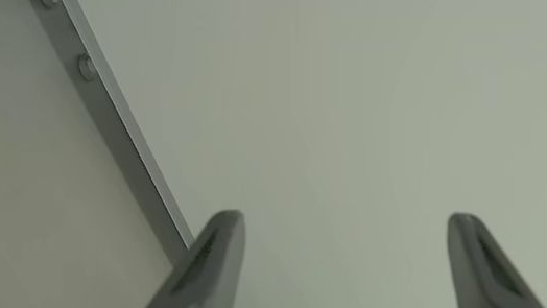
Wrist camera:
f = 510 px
1. Which lies at the greater depth: the surface at (105, 104) or the surface at (227, 50)?
surface at (105, 104)
2. How far away does the surface at (482, 50) sit from the point where this was shot? Answer in centimeters. Roughly is fine.
55
3. Estimate, in the real 3D scene, the distance from the surface at (196, 281) to the surface at (482, 50). Answer in centimeters. Roughly is fine.
54
4. Would you say the surface at (196, 281) sits under 20 cm away from the camera?
yes
5. the surface at (499, 264) vs the surface at (72, 38), which is further away
surface at (72, 38)
6. Quick one: depth of the surface at (279, 294)? Answer in centimeters. Roughly is fine.
84
7. Length of the straight line joining the surface at (227, 50) and the surface at (105, 104)? Answer in centimeters. Roughly is fine.
26
